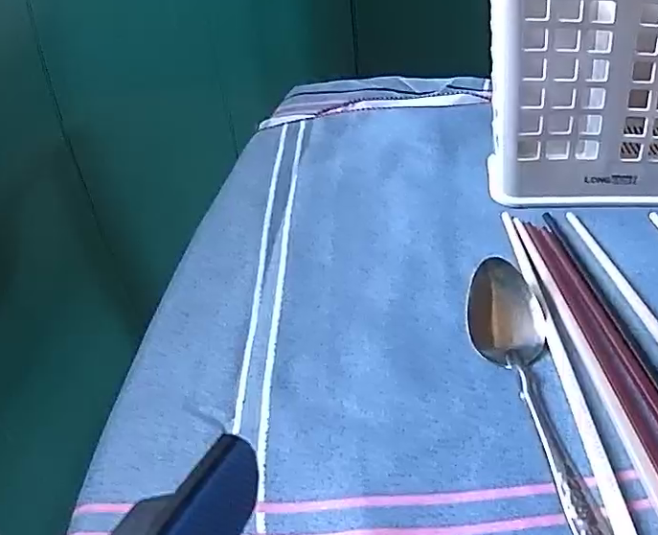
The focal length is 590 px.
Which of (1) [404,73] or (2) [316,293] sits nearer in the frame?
(2) [316,293]

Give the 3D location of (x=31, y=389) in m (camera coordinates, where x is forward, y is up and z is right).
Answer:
(0.584, -0.128, -0.339)

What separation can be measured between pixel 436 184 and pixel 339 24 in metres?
1.22

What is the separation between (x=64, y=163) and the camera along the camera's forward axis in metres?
0.62

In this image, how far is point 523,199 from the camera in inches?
13.48

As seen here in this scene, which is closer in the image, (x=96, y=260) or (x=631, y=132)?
(x=631, y=132)

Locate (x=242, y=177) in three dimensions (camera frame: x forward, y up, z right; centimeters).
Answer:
(42.0, 6.3, -6.4)

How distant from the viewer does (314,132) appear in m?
0.45

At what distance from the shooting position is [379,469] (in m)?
0.23

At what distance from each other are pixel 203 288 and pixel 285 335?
6.8 centimetres

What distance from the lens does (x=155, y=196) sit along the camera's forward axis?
0.81 metres

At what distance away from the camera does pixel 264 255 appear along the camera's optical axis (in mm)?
347

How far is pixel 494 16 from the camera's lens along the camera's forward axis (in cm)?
28.4

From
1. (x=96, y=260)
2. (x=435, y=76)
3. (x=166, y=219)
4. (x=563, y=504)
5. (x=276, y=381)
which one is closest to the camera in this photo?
(x=563, y=504)

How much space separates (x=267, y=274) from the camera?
1.093 feet

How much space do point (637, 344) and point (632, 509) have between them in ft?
0.29

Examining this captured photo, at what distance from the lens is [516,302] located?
260 mm

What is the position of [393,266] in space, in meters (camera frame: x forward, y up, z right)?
(0.322, 0.001, 0.035)

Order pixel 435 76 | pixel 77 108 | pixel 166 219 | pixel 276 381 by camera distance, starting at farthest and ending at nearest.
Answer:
1. pixel 435 76
2. pixel 166 219
3. pixel 77 108
4. pixel 276 381

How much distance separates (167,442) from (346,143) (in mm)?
257

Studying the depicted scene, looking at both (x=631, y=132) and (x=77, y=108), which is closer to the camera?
(x=631, y=132)

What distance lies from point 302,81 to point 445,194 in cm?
97.5
